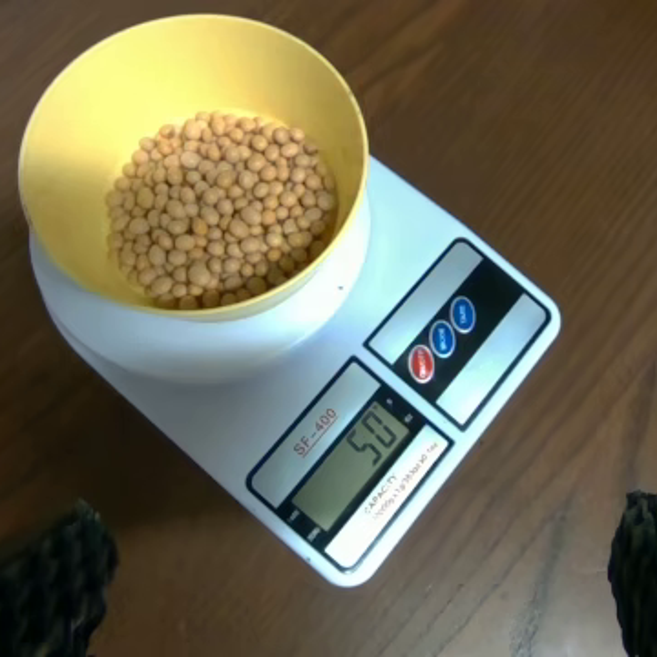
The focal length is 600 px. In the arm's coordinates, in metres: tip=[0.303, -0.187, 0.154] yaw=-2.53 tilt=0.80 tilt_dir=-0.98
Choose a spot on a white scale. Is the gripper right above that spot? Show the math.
White scale: pixel (482, 274)
Spot straight below the gripper: (356, 540)
Gap right in the picture: about 0.053 m
Gap up in the picture: about 0.112 m
Picture right, in the arm's axes = (cos(yaw), sin(yaw)) = (cos(-2.53), sin(-2.53)) = (-0.819, -0.574)
Picture up, in the arm's axes = (-sin(yaw), cos(yaw)) = (0.574, -0.819)
Move = gap right * picture right + gap up * picture up = 0.053 * (-0.819, -0.574) + 0.112 * (0.574, -0.819) = (0.021, -0.122) m
Goal = tip + move = (0.303, -0.187) + (0.021, -0.122) = (0.324, -0.309) m
Length of the move = sqrt(0.021^2 + (-0.122)^2) = 0.124 m
Lined up (within 0.02 m)? 0.124 >= 0.02, so no
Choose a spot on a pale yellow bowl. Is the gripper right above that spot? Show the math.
Pale yellow bowl: pixel (70, 110)
Spot straight below the gripper: (356, 540)
Gap right in the picture: about -0.109 m
Gap up in the picture: about 0.146 m
Picture right, in the arm's axes = (cos(yaw), sin(yaw)) = (cos(-2.53), sin(-2.53)) = (-0.819, -0.574)
Picture up, in the arm's axes = (-sin(yaw), cos(yaw)) = (0.574, -0.819)
Move = gap right * picture right + gap up * picture up = -0.109 * (-0.819, -0.574) + 0.146 * (0.574, -0.819) = (0.173, -0.057) m
Goal = tip + move = (0.303, -0.187) + (0.173, -0.057) = (0.476, -0.244) m
Length of the move = sqrt(0.173^2 + (-0.057)^2) = 0.182 m
Lined up (within 0.02 m)? 0.182 >= 0.02, so no
